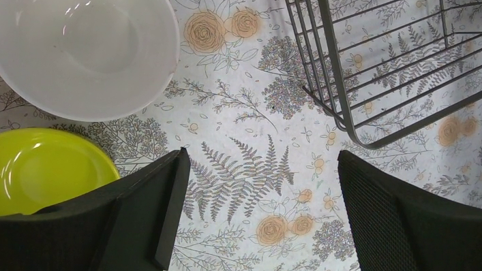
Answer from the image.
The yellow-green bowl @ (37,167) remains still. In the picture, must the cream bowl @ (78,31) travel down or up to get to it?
down
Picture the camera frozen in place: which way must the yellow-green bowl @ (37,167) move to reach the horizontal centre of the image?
right
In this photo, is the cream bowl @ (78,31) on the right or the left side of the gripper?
left
